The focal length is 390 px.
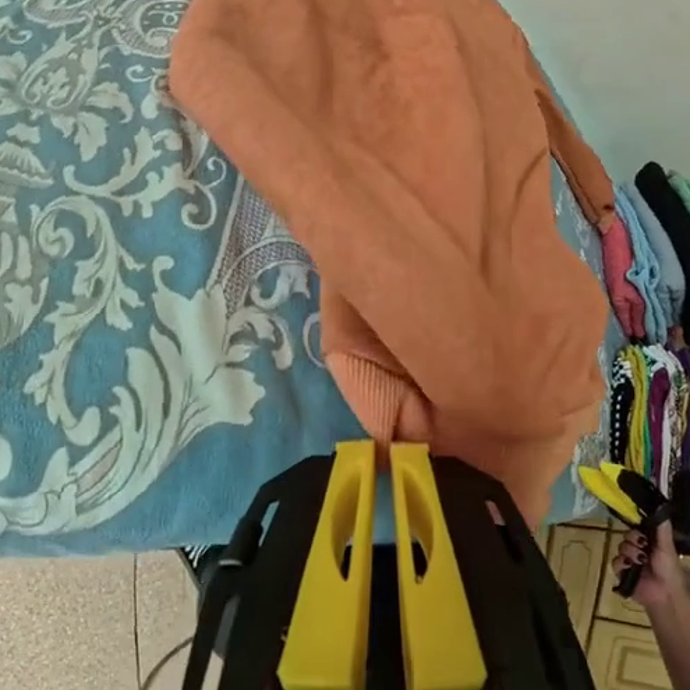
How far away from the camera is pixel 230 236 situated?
271 millimetres

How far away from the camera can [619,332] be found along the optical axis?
1190mm

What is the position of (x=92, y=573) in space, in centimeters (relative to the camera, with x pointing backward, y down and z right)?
(-70.6, 48.3, -61.7)

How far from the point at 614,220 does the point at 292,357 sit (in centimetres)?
130.5

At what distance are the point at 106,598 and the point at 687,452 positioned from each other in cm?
165.2

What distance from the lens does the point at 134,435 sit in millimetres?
197

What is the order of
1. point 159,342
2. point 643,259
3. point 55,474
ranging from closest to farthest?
1. point 55,474
2. point 159,342
3. point 643,259

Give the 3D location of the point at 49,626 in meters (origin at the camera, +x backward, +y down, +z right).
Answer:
(-0.596, 0.577, -0.722)

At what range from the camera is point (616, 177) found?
4.480 ft

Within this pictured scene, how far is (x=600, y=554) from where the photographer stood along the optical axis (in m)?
1.711

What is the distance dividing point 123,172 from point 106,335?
10.9 centimetres

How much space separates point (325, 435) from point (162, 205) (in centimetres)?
19.4

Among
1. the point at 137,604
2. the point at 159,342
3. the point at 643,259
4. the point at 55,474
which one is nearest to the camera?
the point at 55,474

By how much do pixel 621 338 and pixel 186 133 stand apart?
1417mm

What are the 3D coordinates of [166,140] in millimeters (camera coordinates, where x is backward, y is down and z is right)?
(-247, -148, -122)

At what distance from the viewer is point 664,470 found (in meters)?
0.841

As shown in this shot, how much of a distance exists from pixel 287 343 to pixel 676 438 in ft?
3.825

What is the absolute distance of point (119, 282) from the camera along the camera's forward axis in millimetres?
214

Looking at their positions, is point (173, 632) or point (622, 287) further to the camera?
point (622, 287)

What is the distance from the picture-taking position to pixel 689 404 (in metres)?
0.886

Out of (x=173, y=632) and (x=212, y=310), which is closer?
(x=212, y=310)

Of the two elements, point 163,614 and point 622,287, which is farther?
point 622,287

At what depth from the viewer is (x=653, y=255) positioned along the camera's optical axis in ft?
3.337
